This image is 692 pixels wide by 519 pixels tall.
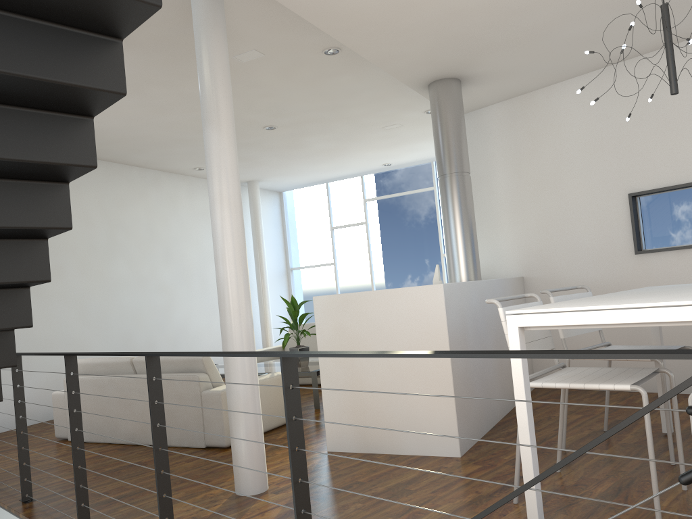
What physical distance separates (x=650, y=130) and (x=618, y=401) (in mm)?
1750

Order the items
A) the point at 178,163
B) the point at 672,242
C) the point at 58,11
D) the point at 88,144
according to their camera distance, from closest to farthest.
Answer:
the point at 58,11, the point at 88,144, the point at 672,242, the point at 178,163

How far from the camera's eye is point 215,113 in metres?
2.68

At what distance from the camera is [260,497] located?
2584 mm

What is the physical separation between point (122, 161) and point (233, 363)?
4153mm

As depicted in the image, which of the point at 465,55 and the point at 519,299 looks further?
the point at 519,299

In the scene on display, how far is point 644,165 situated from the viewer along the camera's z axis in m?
3.91

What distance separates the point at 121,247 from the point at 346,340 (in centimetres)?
373

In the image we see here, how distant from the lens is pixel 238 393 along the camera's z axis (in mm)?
2640

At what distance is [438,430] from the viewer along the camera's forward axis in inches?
116

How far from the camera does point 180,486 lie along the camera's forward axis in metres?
2.86

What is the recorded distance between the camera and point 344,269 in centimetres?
824

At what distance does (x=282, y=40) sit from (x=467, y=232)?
5.51 ft

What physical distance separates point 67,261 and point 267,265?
308 centimetres

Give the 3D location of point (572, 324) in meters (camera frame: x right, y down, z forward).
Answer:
(0.69, 0.15, 1.84)

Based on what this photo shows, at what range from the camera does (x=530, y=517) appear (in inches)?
77.4

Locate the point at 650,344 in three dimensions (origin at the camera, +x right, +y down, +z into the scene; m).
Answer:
(2.00, 0.45, 3.94)

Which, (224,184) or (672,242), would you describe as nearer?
(224,184)

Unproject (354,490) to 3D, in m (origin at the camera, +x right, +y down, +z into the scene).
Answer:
(0.04, 0.92, 2.55)

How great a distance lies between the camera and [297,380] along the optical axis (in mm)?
1463

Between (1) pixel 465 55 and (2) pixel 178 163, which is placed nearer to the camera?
(1) pixel 465 55

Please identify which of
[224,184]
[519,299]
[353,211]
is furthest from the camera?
[353,211]

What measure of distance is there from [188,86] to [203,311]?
3.35 meters
